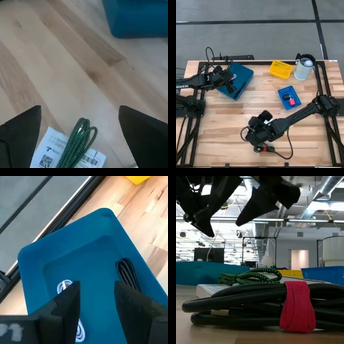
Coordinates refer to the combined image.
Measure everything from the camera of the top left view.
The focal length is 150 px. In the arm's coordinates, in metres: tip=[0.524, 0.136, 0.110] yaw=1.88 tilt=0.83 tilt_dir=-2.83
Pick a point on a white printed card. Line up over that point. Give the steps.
White printed card: at (57, 153)
Where the gripper would land: (74, 132)
Offset right in the image ≈ -0.022 m
Offset up in the image ≈ -0.023 m
Image right, in the arm's axes = (cos(yaw), sin(yaw)) = (cos(1.88), sin(1.88)) = (-0.304, 0.953)
Image up, in the arm's axes = (-sin(yaw), cos(yaw)) = (-0.953, -0.304)
Move = offset right × image right + offset up × image up = -0.022 × (-0.304, 0.953) + (-0.023) × (-0.953, -0.304) = (0.029, -0.014) m
Target = tip + move = (0.524, 0.136) + (0.029, -0.014) = (0.553, 0.122) m
Distance to move = √(0.029² + (-0.014)²) = 0.032 m
Already lined up (within 0.02 m)? 0.032 ≥ 0.02, so no
